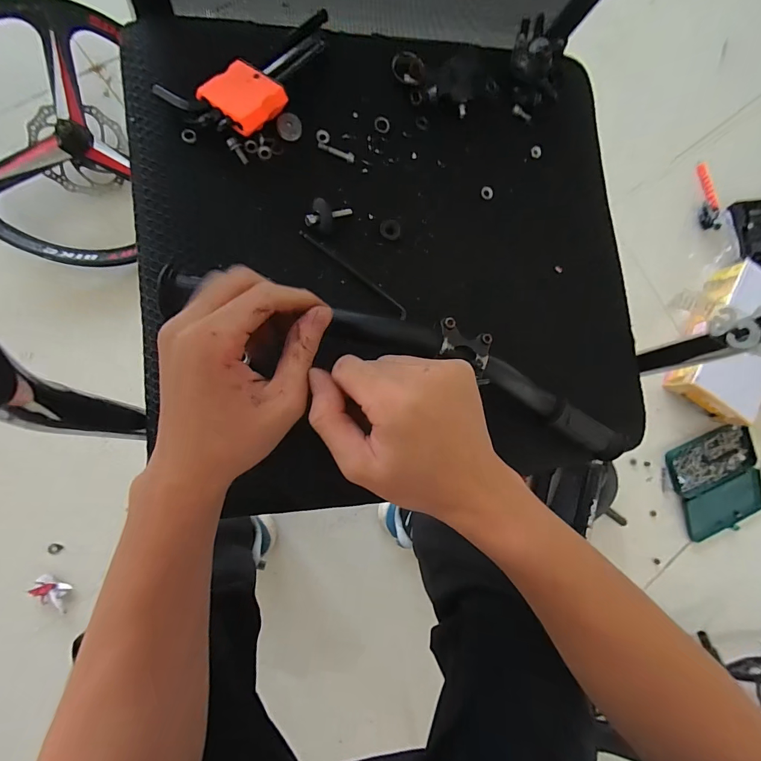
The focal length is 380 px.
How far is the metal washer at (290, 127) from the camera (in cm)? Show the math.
Opposite edges: (289, 112), (289, 142)
Physical span ≈ 2.6 cm
Span in pixels = 142 - 112 = 30 px
Distance from the camera = focal length × physical span / span in pixels = 380 × 2.6 / 30 = 32.9 cm
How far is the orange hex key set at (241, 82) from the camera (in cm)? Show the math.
Opposite edges: (151, 93), (328, 15)
Physical span ≈ 16.5 cm
Span in pixels = √((328 - 151)² + (93 - 15)²) = 193 px
Distance from the camera = focal length × physical span / span in pixels = 380 × 16.5 / 193 = 32.5 cm
